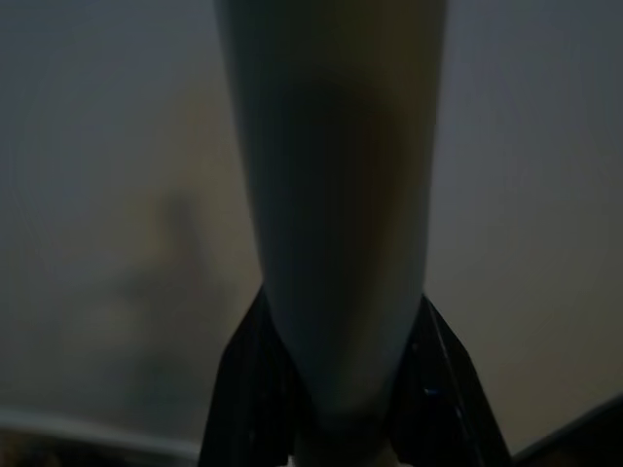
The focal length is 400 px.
The distance between the lens and point (185, 227) is 0.306 m.
The distance between the lens and point (188, 233) is 0.310 m.
The distance between the lens and point (200, 221) is 0.302 m.
The distance between the lens and point (458, 390) is 0.065 m.
The distance between the lens and point (197, 259) is 0.326 m.
The distance between the lens and point (333, 384) is 0.067 m.
